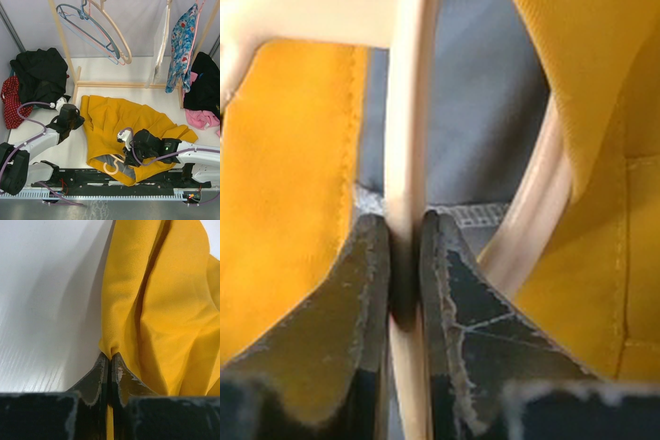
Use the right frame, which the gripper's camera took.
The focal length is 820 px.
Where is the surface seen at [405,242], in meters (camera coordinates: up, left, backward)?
(-0.003, 0.005, -0.128)

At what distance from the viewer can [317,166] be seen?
0.191 meters

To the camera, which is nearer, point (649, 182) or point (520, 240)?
point (520, 240)

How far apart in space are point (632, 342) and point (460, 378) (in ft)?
0.420

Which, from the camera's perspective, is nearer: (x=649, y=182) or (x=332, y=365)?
(x=332, y=365)

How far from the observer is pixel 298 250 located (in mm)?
198

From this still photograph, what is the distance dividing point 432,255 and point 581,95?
0.130 ft

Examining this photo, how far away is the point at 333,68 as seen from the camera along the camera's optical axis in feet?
0.598

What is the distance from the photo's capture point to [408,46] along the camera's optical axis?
123 millimetres

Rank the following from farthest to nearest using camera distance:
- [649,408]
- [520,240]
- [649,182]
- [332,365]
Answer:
[649,182]
[520,240]
[332,365]
[649,408]

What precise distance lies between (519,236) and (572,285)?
0.163 feet

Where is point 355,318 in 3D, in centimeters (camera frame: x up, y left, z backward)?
(-1.1, 1.0, -9.5)

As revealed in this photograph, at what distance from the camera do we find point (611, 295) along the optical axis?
0.194m

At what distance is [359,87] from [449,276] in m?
0.084

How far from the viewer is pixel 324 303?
0.100m

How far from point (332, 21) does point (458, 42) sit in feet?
0.217

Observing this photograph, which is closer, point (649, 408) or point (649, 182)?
point (649, 408)

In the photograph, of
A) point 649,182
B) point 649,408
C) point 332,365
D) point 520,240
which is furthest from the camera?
point 649,182

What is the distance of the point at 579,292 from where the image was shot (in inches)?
7.54

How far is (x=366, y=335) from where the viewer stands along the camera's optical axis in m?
0.091

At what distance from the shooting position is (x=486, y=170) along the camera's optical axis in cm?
19.2

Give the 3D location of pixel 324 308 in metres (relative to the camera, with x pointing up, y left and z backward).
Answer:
(-0.010, 0.014, -0.098)

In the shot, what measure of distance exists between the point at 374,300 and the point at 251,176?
10.3 centimetres
